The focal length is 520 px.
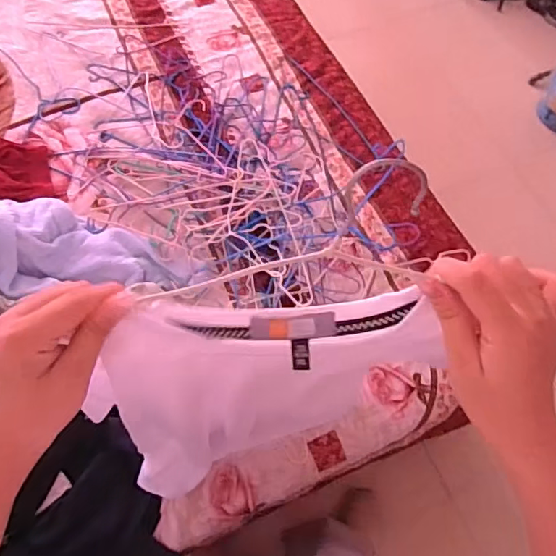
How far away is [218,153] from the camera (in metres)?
1.186

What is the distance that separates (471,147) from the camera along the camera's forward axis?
205.8 centimetres

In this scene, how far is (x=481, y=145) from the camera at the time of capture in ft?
6.701

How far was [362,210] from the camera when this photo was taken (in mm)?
1178

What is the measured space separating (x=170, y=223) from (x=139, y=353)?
29.11 inches

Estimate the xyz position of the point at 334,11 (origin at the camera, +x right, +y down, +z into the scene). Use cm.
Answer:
(23.7, -114.0, 212.1)

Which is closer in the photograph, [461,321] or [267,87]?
[461,321]

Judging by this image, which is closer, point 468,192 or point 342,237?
point 342,237

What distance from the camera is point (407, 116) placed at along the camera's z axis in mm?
2097

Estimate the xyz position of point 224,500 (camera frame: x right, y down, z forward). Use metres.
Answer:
(-0.096, 0.385, 0.942)

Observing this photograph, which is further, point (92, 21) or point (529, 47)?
point (529, 47)

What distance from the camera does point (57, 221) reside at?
103.1 centimetres

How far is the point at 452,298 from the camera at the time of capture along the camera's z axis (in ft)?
1.089

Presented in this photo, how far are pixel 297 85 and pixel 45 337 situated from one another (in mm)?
1166

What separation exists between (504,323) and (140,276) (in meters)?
0.839

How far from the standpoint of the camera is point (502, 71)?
2037 millimetres

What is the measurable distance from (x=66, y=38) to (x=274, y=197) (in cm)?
76.4

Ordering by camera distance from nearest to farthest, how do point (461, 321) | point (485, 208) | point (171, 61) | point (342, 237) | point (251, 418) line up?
point (461, 321)
point (251, 418)
point (342, 237)
point (171, 61)
point (485, 208)

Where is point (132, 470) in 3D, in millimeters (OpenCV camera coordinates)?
(-255, 331, 918)

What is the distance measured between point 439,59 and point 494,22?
0.338 m

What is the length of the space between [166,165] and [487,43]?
5.266 ft

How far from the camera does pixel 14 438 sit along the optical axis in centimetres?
32.5

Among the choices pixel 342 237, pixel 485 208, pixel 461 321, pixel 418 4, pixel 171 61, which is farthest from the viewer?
pixel 418 4
